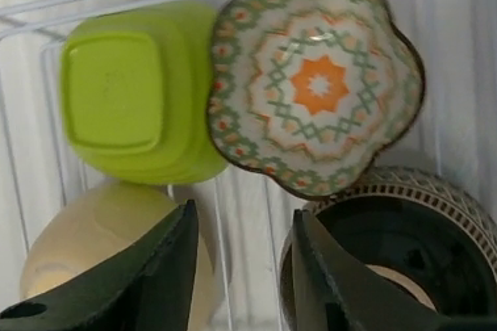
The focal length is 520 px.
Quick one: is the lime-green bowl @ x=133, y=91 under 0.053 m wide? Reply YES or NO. NO.
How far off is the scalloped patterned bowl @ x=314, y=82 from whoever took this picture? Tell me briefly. About 0.223 m from the camera.
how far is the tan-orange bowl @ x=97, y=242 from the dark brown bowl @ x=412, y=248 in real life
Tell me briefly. About 0.154 m.
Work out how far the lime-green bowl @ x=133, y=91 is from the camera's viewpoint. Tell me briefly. Depth: 0.247 m.
